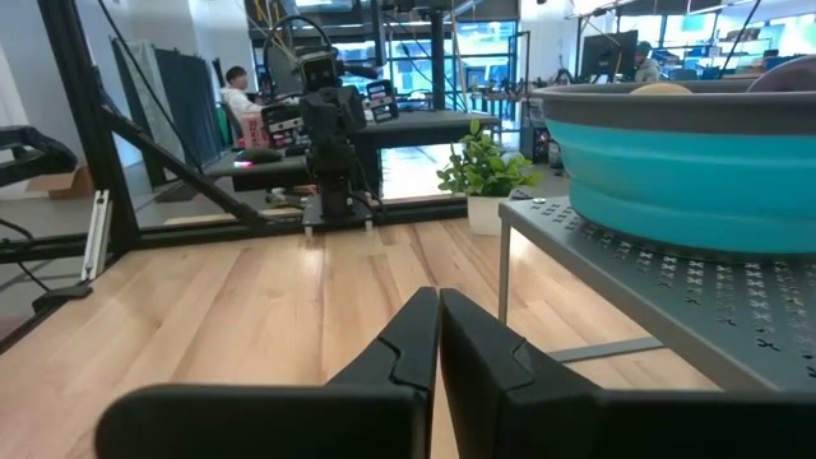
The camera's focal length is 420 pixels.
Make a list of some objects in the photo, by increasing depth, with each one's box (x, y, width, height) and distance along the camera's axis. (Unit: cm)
1. gray metal rack: [500, 198, 316, 193], 15.7 cm
2. teal collapsible basin: [533, 80, 283, 175], 16.6 cm
3. green potted plant: [437, 120, 104, 115], 64.4 cm
4. computer monitor: [580, 31, 58, 48], 401.7 cm
5. computer monitor: [488, 65, 21, 18], 440.9 cm
6. computer monitor: [465, 65, 23, 23], 440.9 cm

